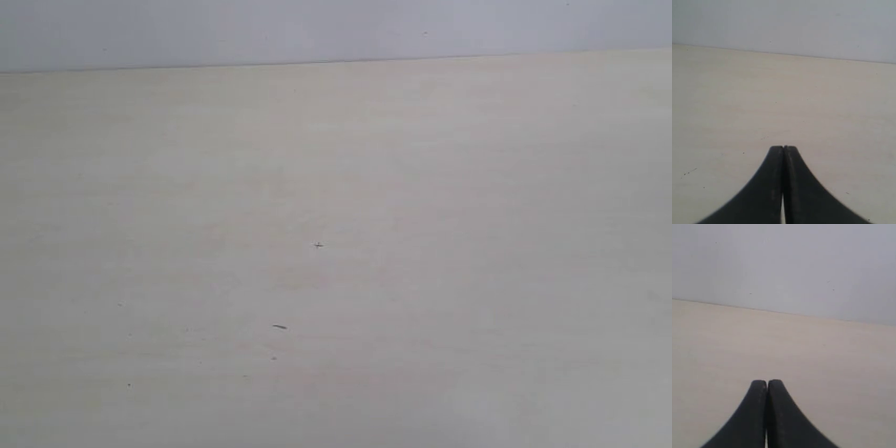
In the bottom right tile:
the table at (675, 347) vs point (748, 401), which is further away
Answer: the table at (675, 347)
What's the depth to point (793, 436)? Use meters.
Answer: around 0.075 m
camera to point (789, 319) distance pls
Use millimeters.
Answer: around 663 mm
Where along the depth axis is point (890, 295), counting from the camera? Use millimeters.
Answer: around 658 mm
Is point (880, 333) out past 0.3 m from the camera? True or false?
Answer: true
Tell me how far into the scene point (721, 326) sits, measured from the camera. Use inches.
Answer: around 23.2 in
